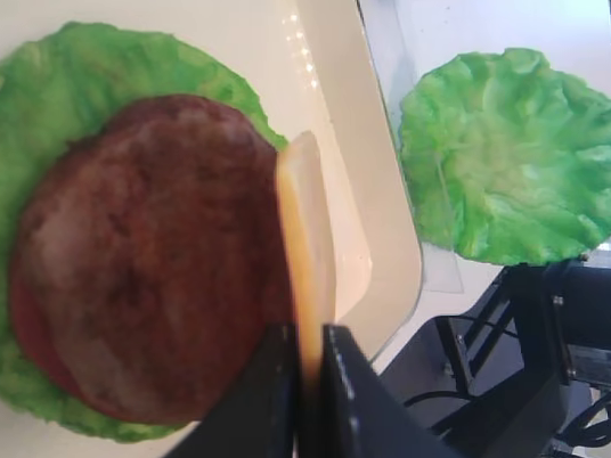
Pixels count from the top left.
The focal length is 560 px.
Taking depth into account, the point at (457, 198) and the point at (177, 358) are 19.8cm apart.
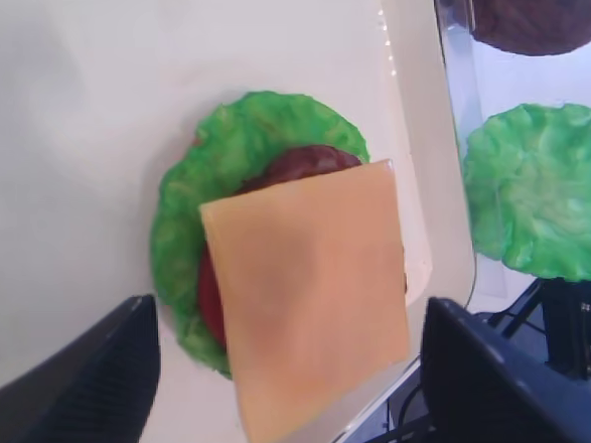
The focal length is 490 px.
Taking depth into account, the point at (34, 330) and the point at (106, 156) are 6.3cm apart.
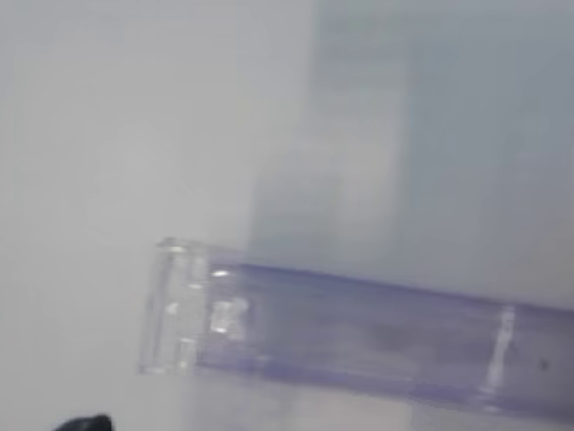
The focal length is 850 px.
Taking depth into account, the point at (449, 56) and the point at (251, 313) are 9.5cm apart.
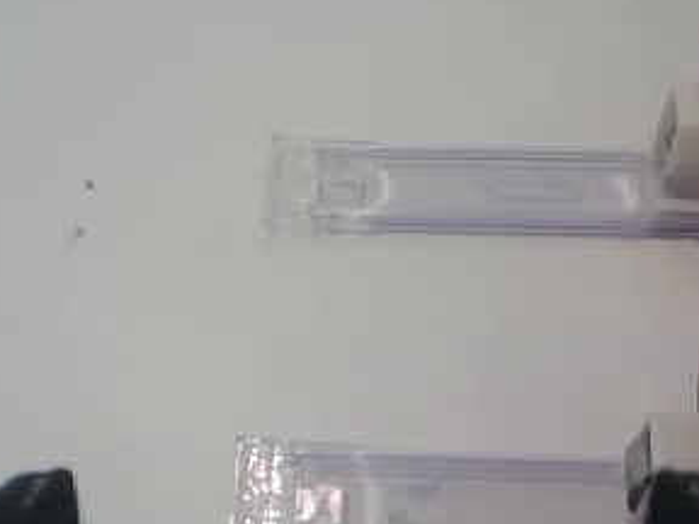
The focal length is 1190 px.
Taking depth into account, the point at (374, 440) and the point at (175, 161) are 12.7cm apart.
